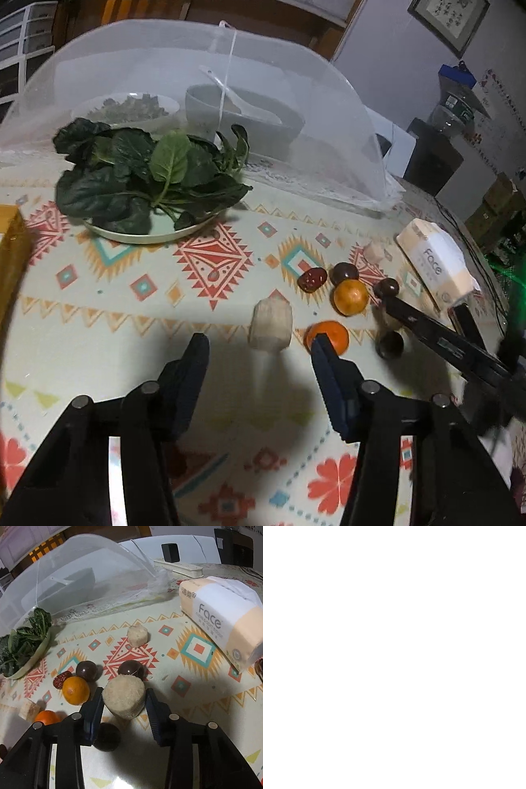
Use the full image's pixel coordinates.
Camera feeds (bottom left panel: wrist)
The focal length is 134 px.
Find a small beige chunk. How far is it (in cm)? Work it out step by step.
Pixel: (137, 635)
Opposite edges: (132, 625), (142, 645)
Size in pixels = √((142 − 132)² + (645 − 625)²) = 22 px
True size ≈ 3.1 cm
Depth = focal length × true size / size in pixels = 134 × 3.1 / 22 = 18.9 cm
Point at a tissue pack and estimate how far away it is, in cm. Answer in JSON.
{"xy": [228, 620], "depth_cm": 9.9}
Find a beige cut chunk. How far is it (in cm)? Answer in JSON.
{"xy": [124, 699], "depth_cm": 10.3}
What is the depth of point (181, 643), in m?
0.163
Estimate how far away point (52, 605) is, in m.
0.258
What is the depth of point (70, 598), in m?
0.258
